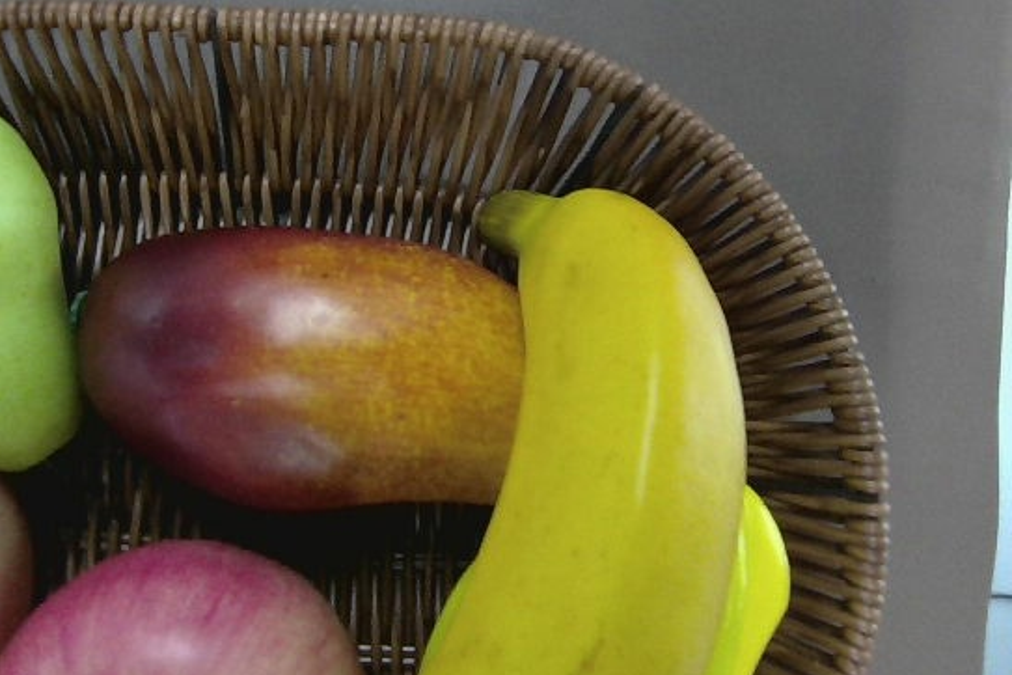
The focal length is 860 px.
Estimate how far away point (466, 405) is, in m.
0.181
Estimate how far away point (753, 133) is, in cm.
24.8
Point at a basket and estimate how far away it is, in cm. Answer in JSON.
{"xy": [168, 118], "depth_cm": 23.1}
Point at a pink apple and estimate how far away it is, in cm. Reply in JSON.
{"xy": [177, 625], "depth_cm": 16.7}
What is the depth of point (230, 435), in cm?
18.3
